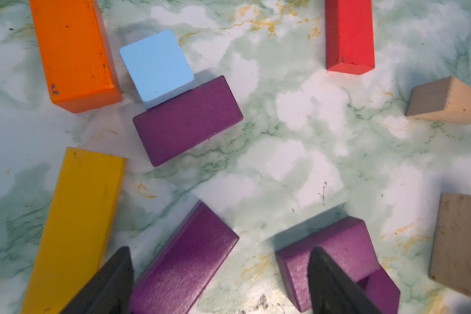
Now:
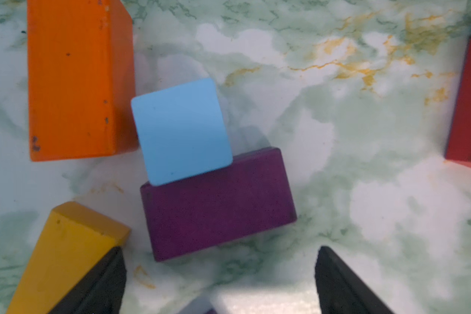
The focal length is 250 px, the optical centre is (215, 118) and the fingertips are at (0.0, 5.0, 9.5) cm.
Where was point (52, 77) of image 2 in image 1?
[58, 43]
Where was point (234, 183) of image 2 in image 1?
[198, 101]
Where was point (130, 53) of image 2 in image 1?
[104, 31]
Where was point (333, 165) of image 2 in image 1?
[260, 86]
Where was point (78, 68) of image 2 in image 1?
[76, 35]
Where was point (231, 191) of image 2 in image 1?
[197, 107]
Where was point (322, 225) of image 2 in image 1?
[262, 126]
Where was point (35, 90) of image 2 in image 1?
[46, 53]
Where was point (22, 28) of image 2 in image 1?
[10, 25]
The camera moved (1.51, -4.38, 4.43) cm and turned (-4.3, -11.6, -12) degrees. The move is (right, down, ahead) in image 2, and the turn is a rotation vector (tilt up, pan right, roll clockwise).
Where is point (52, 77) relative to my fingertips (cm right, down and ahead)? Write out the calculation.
Same point in image 1: (58, 43)
Lens distortion: small
Corrected for the turn = (58, 43) rotated by (4.3, 11.6, 12) degrees = (137, 6)
Disparity in x = 137 - 52 = 85 px
Pixels from centre = 137 - 215 = -78 px
Depth = (focal length · move right - pixels from centre · move ahead) / disparity = (250 · 1.51 - (-78) · 4.43) / 85 = (377.5 - (-345.54)) / 85 = 723.04 / 85 = 8.5 cm
Right of the camera = (x - centre x) · depth / focal length = (52 - 215) · 8.5 / 250 = -5.5 cm
Down from the camera = (y - centre y) · depth / focal length = (77 - 118) · 8.5 / 250 = -1.4 cm
From the fingertips = (right, down, depth) - fingertips = (-5.5, -1.4, 8.5) - (0.0, 5.0, 9.5) = (-5.5, -6.4, -1.0) cm
If I closed now, would that point be between the fingertips? no
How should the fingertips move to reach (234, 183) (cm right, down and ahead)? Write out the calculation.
Same point in image 1: (198, 101)
Lens distortion: small
Corrected for the turn = (198, 101) rotated by (4.3, 11.6, 12) degrees = (255, 84)
Disparity in y = 84 - 183 = -99 px
Pixels from centre = 84 - 118 = -34 px
Depth = (focal length · move down - pixels from centre · move ahead) / disparity = (250 · (-4.38) - (-34) · 4.43) / (-99) = (-1095 - (-150.62)) / (-99) = -944.38 / (-99) = 9.5 cm
Right of the camera ≈ 0.8 cm
Down from the camera ≈ 2.3 cm
From the fingertips = (right, down, depth) - fingertips = (0.8, 2.3, 9.5) - (0.0, 5.0, 9.5) = (0.8, -2.7, 0.0) cm
If I closed now, would that point be between the fingertips? no
